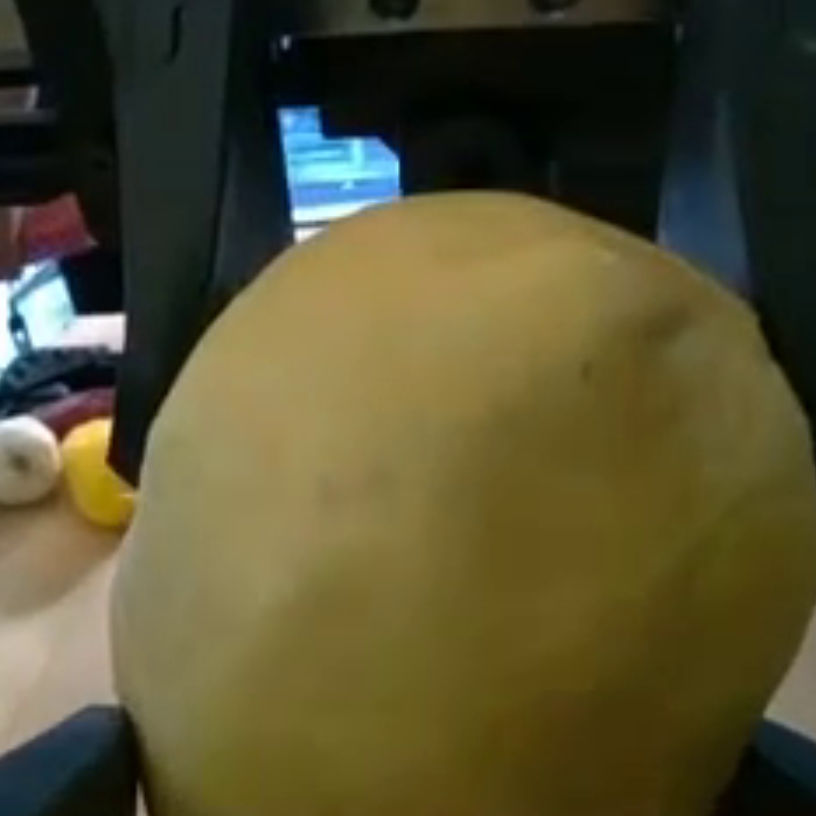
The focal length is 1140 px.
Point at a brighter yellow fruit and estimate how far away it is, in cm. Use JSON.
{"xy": [467, 590], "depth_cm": 7.7}
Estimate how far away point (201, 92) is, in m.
0.109
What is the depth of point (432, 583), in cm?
7.7
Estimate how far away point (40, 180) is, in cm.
17.0
